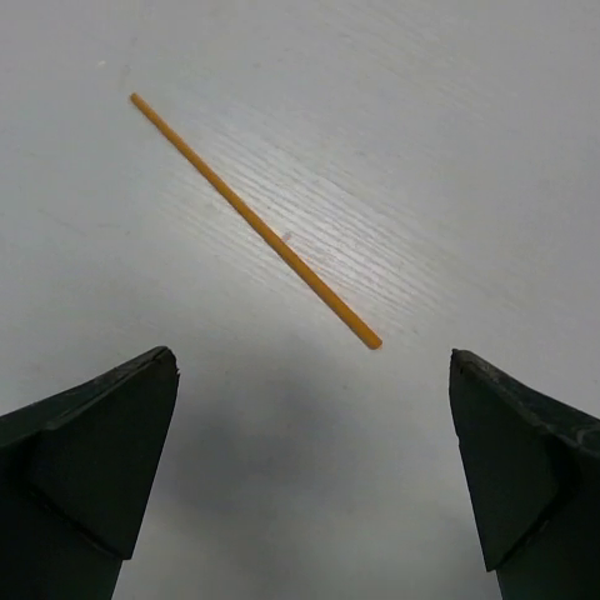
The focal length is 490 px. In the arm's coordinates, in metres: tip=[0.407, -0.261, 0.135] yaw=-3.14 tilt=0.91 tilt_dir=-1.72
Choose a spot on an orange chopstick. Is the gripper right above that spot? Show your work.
Orange chopstick: at (255, 225)
Going straight down, the gripper lands at: (278, 338)
Gap right in the image ~ -0.013 m
Gap up in the image ~ 0.061 m
Image right, in the arm's axes = (cos(yaw), sin(yaw)) = (cos(-3.14), sin(-3.14)) = (-1.000, -0.002)
Image up, in the arm's axes = (-sin(yaw), cos(yaw)) = (0.002, -1.000)
Move = gap right * image right + gap up * image up = -0.013 * (-1.000, -0.002) + 0.061 * (0.002, -1.000) = (0.013, -0.061) m
Goal = tip + move = (0.407, -0.261) + (0.013, -0.061) = (0.420, -0.322) m
Distance to move = sqrt(0.013**2 + (-0.061)**2) = 0.062 m
Lined up (within 0.02 m)? 0.062 >= 0.02, so no
